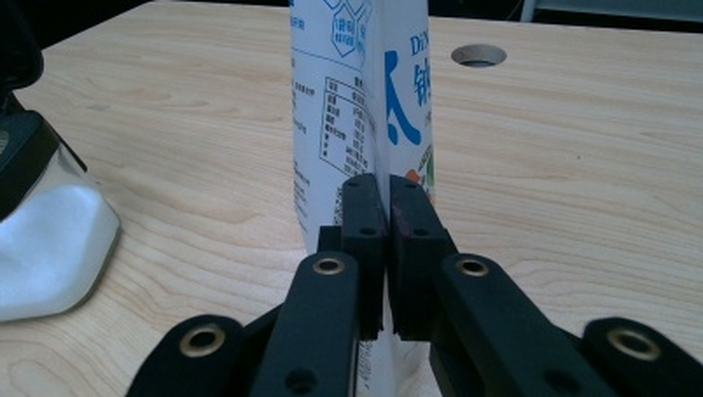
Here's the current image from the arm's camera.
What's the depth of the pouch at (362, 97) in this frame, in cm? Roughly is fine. 11 cm
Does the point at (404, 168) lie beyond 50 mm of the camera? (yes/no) yes
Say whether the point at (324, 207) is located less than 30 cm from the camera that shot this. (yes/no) yes
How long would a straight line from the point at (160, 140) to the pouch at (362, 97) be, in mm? 255 mm
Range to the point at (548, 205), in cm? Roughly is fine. 22 cm
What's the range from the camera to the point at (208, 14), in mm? 519 mm
